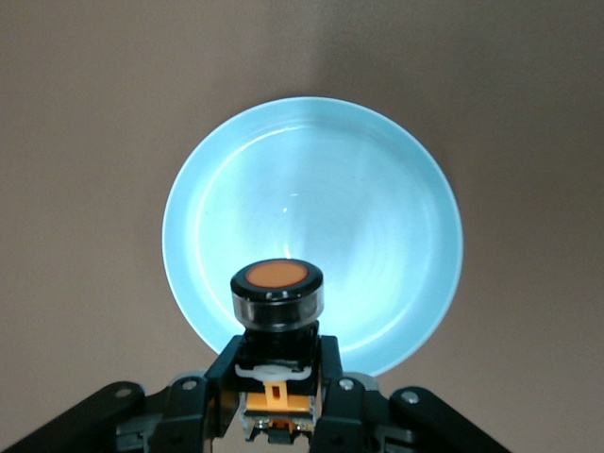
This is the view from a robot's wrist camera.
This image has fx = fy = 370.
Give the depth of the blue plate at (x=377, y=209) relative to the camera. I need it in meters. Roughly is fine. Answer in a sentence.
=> From the lens, the blue plate at (x=377, y=209) is about 0.23 m away.
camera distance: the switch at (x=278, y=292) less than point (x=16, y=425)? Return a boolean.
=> True
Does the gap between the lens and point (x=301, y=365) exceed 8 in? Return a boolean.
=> False
